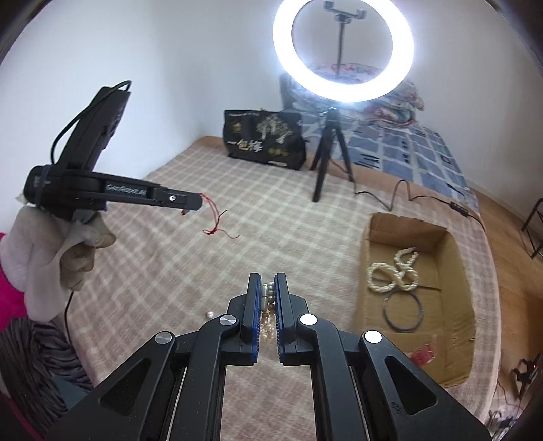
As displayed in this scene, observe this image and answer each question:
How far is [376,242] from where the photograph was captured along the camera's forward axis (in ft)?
1.085

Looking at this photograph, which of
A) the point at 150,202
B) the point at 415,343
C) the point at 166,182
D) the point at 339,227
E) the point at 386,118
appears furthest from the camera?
the point at 386,118

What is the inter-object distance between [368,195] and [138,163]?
0.637m

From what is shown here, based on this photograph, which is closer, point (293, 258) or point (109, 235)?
point (109, 235)

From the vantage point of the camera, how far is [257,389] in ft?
0.624

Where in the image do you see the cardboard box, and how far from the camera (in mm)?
(417,299), 245 mm

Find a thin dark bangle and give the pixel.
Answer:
(402, 312)

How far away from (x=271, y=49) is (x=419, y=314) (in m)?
1.212

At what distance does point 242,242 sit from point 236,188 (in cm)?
16.8

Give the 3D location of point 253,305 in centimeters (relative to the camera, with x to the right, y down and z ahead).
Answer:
(-0.6, 3.6, 8.8)

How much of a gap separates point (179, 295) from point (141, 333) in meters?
0.089

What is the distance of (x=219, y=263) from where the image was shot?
32.9cm

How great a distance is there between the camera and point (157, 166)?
1.948 feet

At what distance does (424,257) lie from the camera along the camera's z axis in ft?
0.967

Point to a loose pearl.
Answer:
[209,314]

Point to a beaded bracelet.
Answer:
[267, 307]

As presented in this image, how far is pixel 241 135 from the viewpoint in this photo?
1.776 ft

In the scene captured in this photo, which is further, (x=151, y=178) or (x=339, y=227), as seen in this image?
(x=151, y=178)

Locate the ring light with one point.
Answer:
(343, 51)

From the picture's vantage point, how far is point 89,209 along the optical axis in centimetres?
13.2

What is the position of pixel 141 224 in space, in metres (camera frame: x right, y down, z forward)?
(-0.280, -0.002, 0.403)

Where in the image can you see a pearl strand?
(394, 271)

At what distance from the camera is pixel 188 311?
0.878ft
